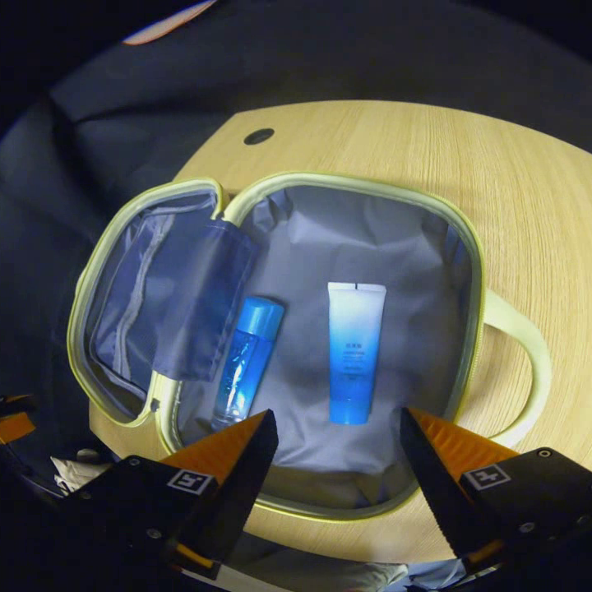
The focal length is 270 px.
Prompt: If every pixel's y were replaced by height minus y, which side would the suitcase handle land on, right or left?
Options: right | left
Response: right

Prompt: If the image were mistakenly rotated a full 360 degrees, which side of centre would the suitcase handle land on, left or right?
Options: left | right
Response: right

Prompt: If a divider were set up midway between the white-to-blue tube and the blue bottle at x=247, y=358, which compartment would the blue bottle at x=247, y=358 end up in, from the camera's view: right or left?
Options: left | right
Response: left

